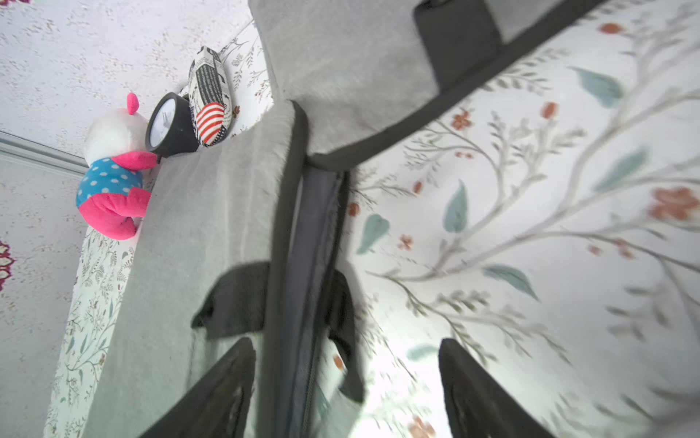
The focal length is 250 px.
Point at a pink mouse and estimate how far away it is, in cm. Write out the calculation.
Location: (113, 198)
Edge pixels: (104, 235), (132, 93)
Span in the image = sqrt((132 - 104)^2 + (235 - 93)^2) = 145 px
Actual span ≈ 21.1 cm
Distance from the camera = focal length * actual span / span in the image = 250 * 21.1 / 145 = 36.4 cm
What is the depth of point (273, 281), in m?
0.162
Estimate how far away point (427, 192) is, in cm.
17.2
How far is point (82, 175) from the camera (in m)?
0.599
